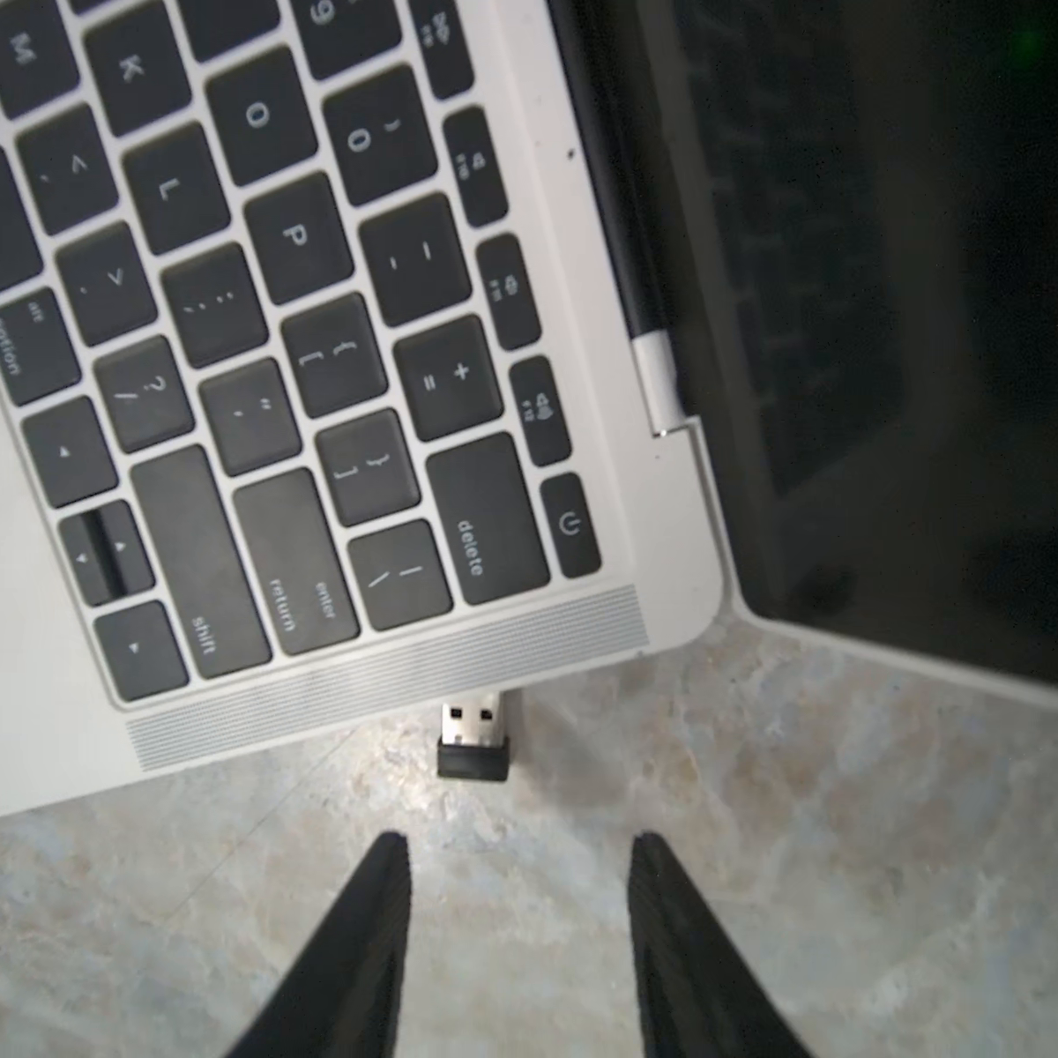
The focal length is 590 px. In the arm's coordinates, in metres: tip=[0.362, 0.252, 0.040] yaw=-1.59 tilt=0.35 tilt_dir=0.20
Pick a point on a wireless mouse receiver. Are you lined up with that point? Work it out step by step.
Wireless mouse receiver: pixel (476, 738)
Spot straight below the gripper: (540, 771)
Error right in the image ≈ -0.012 m
Error up in the image ≈ 0.009 m
Image right, in the arm's axes = (cos(yaw), sin(yaw)) = (cos(-1.59), sin(-1.59)) = (-0.019, -1.000)
Image up, in the arm's axes = (-sin(yaw), cos(yaw)) = (1.000, -0.019)
Move = error right × image right + error up × image up = -0.012 × (-0.019, -1.000) + 0.009 × (1.000, -0.019) = (0.009, 0.012) m
Target = tip + move = (0.362, 0.252) + (0.009, 0.012) = (0.371, 0.264) m
Distance to move = √(0.009² + 0.012²) = 0.015 m
Lined up (within 0.02 m)? 0.015 < 0.02, so yes
